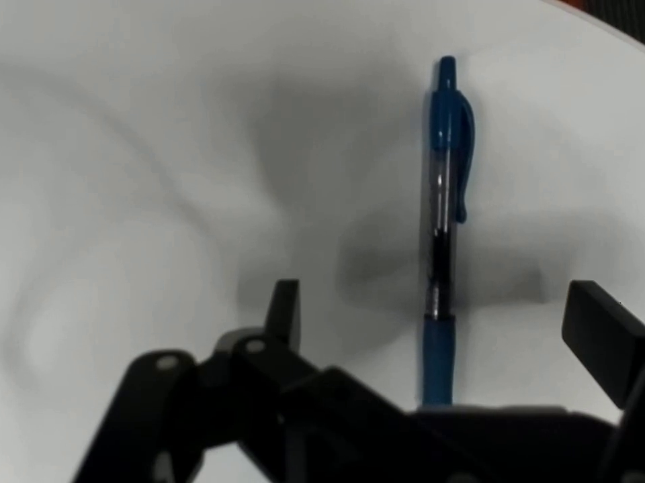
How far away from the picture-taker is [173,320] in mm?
199

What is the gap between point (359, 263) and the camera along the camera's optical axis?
192 mm

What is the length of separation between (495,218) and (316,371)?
0.116 m

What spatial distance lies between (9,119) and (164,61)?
5.9 cm

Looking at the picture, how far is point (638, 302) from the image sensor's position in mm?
194

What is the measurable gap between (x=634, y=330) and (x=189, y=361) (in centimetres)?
11.0

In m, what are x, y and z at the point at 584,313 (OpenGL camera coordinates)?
(0.078, -0.022, -0.145)

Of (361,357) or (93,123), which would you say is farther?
(361,357)

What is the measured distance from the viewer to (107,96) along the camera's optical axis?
0.177m

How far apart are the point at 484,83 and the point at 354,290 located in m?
0.091

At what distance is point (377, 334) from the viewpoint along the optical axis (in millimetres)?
199

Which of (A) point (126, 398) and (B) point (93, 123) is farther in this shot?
(B) point (93, 123)

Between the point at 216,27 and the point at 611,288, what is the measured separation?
17.9 cm

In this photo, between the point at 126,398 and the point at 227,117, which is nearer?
the point at 126,398

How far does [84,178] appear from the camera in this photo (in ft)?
0.607

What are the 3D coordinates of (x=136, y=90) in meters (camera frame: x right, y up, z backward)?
(-0.066, 0.054, -0.177)

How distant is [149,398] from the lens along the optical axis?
0.319 feet

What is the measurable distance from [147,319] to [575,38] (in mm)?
191

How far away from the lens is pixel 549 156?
0.596 feet

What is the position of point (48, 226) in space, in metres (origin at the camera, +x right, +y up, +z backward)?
(-0.103, 0.006, -0.189)

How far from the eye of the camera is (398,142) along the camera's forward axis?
0.596ft
